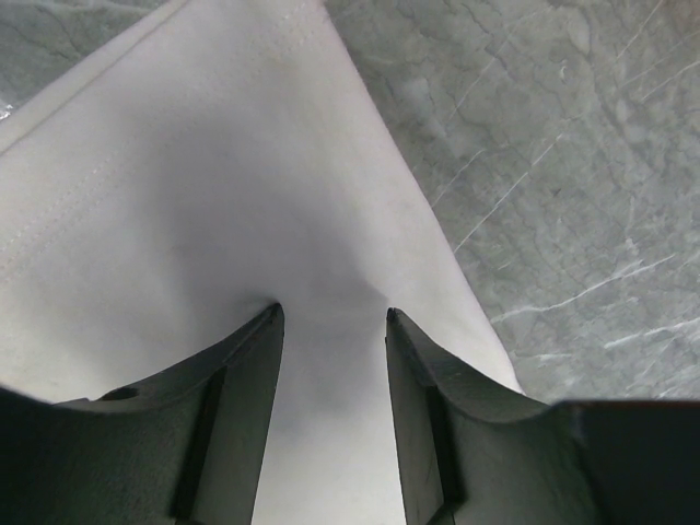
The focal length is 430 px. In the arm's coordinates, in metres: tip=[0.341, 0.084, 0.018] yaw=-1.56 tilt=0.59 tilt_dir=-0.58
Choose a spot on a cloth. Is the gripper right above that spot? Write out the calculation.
Cloth: pixel (210, 174)
Where the gripper would land: (322, 301)
Error right in the image ≈ -0.034 m
Error up in the image ≈ 0.048 m
Image right, in the arm's axes = (cos(yaw), sin(yaw)) = (cos(-1.56), sin(-1.56)) = (0.011, -1.000)
Image up, in the arm's axes = (-sin(yaw), cos(yaw)) = (1.000, 0.011)
Move = error right * image right + error up * image up = -0.034 * (0.011, -1.000) + 0.048 * (1.000, 0.011) = (0.048, 0.035) m
New position = tip + move = (0.341, 0.084) + (0.048, 0.035) = (0.389, 0.119) m
Length of the move = sqrt(0.048^2 + 0.035^2) = 0.059 m
Lined up (within 0.02 m)? 0.059 >= 0.02, so no
